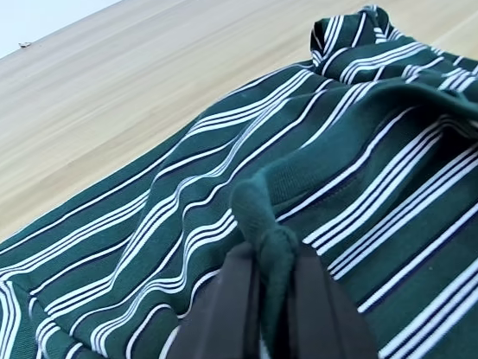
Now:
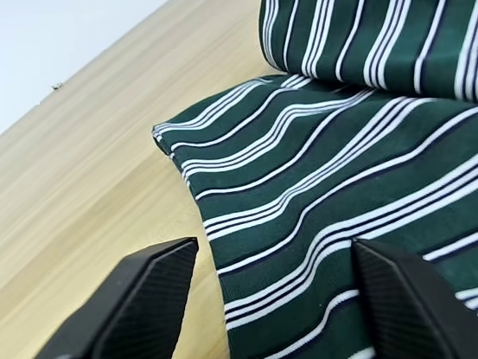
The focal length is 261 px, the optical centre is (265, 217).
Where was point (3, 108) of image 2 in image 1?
out of view
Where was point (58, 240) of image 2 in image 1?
out of view
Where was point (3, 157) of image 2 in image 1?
out of view
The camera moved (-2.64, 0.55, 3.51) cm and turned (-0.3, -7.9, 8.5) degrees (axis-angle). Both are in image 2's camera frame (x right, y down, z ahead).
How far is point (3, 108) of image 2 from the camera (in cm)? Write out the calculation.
Match in image 1: out of view, so can't triangulate
Depth by eye ≈ 46.5 cm
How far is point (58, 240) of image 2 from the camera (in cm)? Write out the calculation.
Match in image 1: out of view, so can't triangulate
Depth by eye ≈ 19.2 cm
